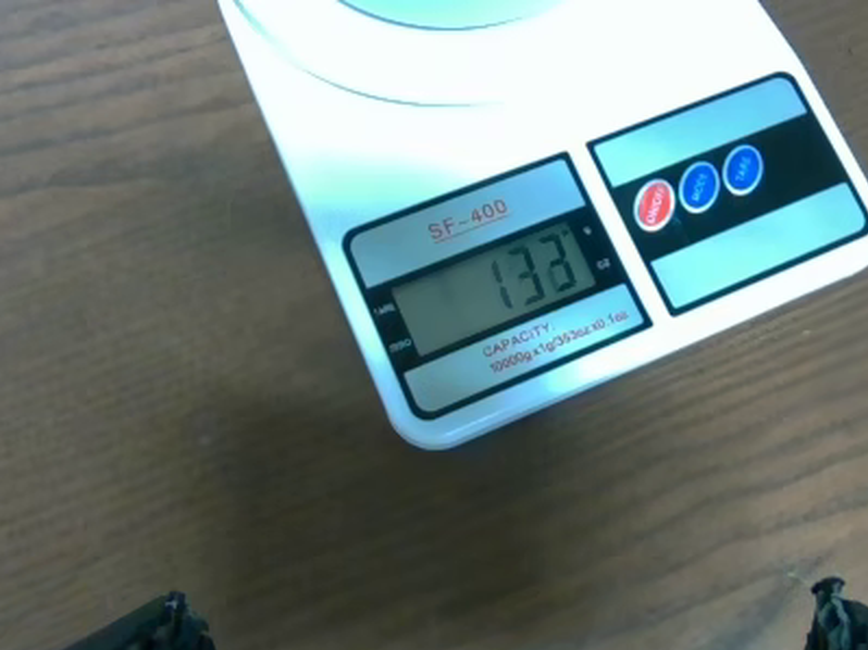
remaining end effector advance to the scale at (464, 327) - 104 mm
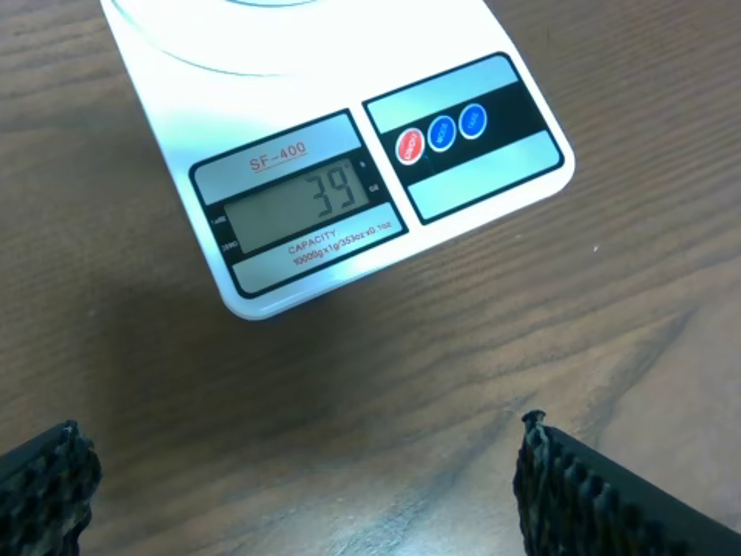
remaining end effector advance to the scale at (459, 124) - 137 mm
